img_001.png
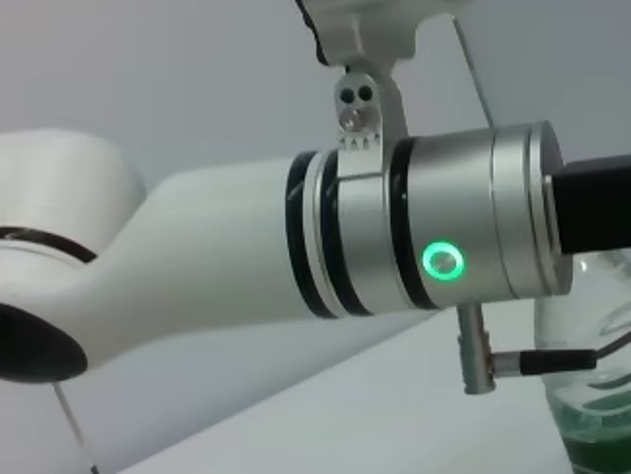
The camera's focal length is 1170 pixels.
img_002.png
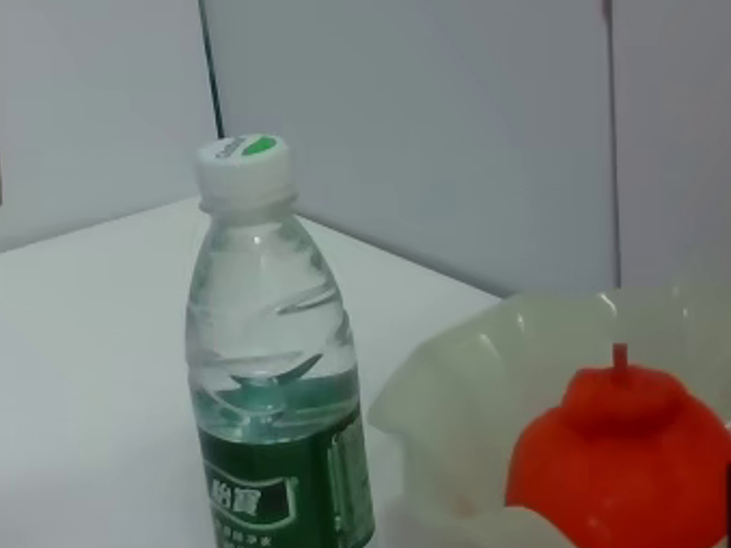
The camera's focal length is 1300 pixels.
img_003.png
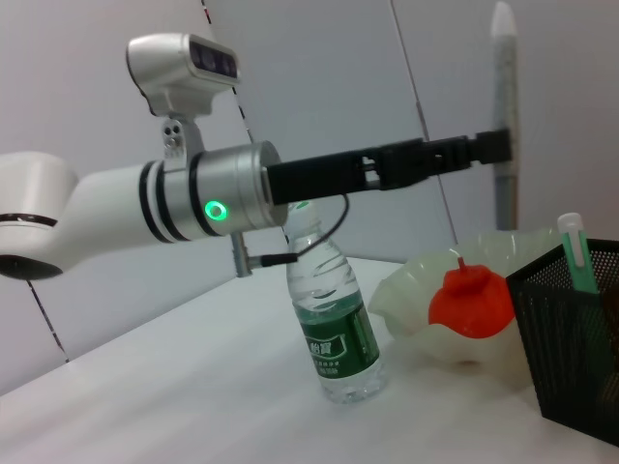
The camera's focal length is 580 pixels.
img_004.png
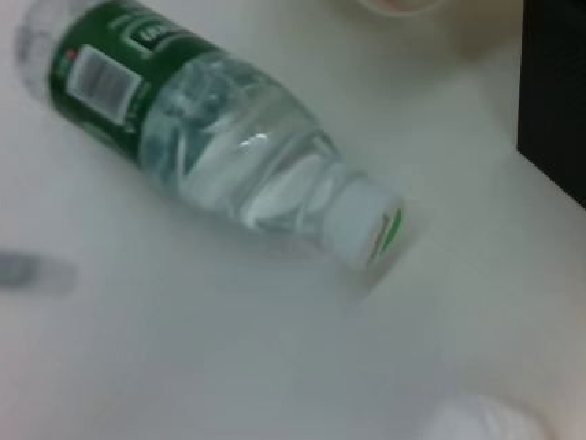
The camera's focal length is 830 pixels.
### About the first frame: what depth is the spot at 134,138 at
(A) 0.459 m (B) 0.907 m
B

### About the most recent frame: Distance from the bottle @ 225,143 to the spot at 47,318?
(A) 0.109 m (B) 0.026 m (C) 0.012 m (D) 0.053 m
A

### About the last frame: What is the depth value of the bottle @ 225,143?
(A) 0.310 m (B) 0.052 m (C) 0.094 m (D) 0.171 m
A

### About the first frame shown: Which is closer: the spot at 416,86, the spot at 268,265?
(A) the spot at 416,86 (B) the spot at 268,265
B

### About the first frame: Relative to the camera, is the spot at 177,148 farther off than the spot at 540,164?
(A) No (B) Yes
B

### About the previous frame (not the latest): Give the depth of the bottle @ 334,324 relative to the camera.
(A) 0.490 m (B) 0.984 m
A

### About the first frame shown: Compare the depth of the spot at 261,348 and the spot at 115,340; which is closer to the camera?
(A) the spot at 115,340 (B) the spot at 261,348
A

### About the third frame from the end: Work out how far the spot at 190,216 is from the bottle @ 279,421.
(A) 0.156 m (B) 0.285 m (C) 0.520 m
C

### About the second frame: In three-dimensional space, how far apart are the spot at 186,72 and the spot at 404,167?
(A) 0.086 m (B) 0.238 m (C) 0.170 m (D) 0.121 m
B

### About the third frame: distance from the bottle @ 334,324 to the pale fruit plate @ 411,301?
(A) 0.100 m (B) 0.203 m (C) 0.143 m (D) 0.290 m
C

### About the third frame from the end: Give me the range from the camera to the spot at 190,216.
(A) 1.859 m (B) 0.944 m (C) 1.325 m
B

